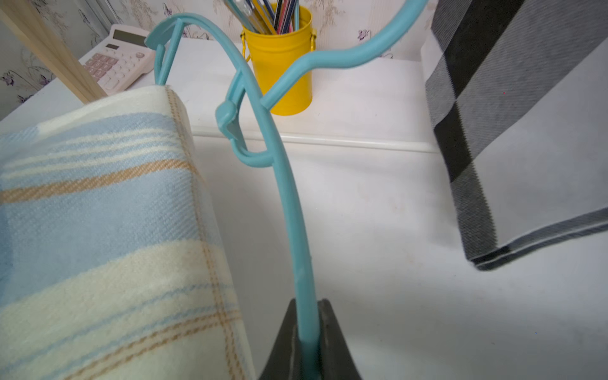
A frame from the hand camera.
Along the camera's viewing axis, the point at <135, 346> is 7.9 centimeters out.
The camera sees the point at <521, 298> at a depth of 20.8 centimeters.
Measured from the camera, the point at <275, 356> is 6.6 centimeters away.
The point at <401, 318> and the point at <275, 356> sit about 18.2 centimeters from each other.
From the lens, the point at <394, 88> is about 38.6 centimeters away.
